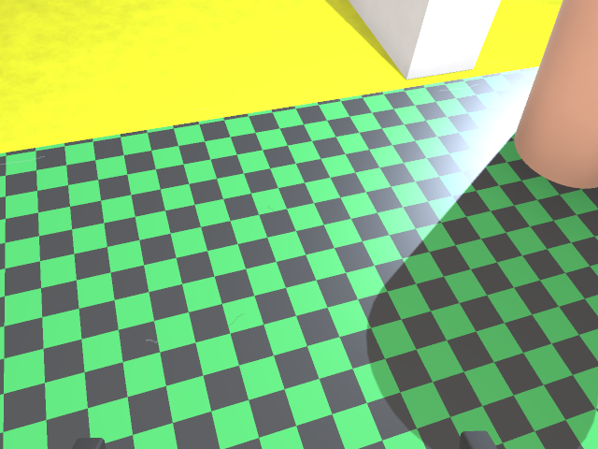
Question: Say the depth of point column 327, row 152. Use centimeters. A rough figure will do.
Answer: 23 centimeters, roughly.

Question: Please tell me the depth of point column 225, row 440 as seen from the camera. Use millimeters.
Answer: Looks like 154 millimeters.

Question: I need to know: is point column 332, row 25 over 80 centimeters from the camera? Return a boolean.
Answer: true

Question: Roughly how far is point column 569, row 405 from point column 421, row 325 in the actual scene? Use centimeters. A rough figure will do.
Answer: 5 centimeters or so.

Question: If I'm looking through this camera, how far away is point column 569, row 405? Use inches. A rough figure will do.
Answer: About 7 inches from the camera.

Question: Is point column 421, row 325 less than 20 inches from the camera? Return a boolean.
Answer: true

